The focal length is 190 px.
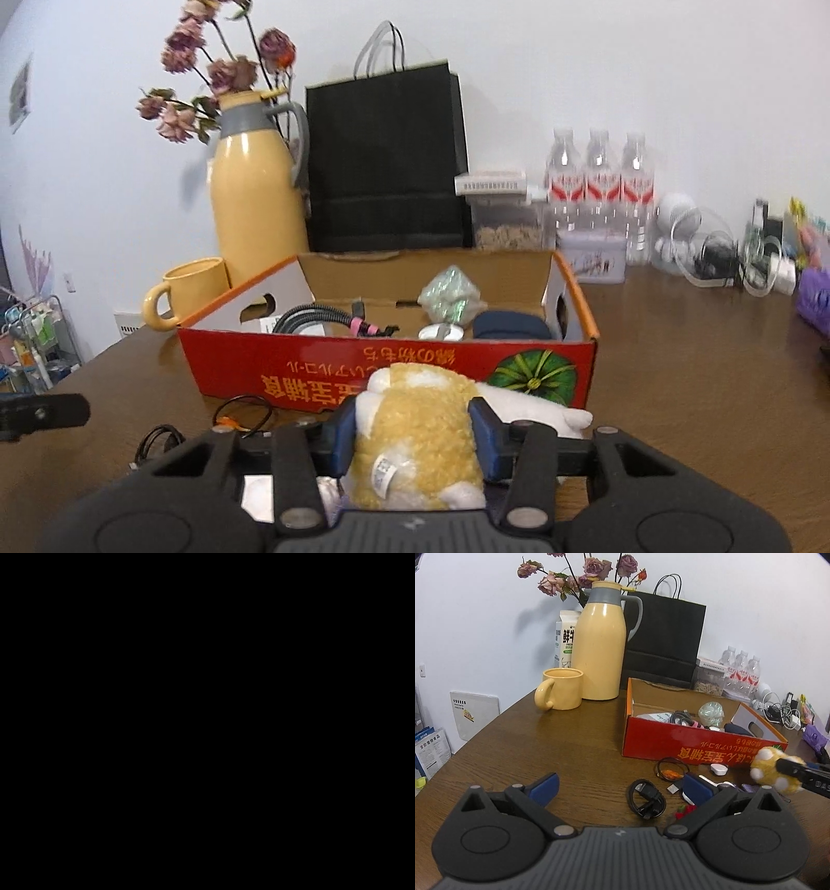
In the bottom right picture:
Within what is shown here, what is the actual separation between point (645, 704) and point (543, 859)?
471 mm

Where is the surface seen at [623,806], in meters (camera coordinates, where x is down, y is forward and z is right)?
(0.095, 0.217, 0.003)

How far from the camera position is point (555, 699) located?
404 millimetres

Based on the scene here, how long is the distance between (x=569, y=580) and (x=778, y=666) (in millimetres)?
901

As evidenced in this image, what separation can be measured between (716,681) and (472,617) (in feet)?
3.662

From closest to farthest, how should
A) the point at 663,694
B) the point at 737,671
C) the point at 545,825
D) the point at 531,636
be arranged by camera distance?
the point at 545,825, the point at 663,694, the point at 737,671, the point at 531,636

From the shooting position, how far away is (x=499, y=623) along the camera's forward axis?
2.108 feet

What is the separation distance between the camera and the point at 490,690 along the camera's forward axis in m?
0.793

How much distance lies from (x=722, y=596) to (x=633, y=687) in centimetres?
53.4

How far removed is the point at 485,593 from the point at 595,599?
66.8 centimetres

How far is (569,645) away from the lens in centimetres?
51.4

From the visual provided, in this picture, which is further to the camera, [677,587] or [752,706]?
[752,706]

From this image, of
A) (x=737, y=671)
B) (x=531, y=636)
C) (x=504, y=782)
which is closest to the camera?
(x=504, y=782)

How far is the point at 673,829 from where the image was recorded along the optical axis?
6.0 centimetres

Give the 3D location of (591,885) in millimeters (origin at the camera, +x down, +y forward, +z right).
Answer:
(40, 36, -7)

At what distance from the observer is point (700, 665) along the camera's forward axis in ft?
1.734

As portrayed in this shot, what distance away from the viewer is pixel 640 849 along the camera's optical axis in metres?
0.051

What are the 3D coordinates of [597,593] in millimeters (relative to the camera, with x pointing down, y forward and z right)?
(-327, 394, -59)

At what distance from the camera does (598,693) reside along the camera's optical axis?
48.4 cm

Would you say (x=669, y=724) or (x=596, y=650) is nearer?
(x=669, y=724)

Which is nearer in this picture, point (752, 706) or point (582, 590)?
point (582, 590)

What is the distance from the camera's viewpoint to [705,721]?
43.1 centimetres

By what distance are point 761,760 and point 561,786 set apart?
0.279 metres
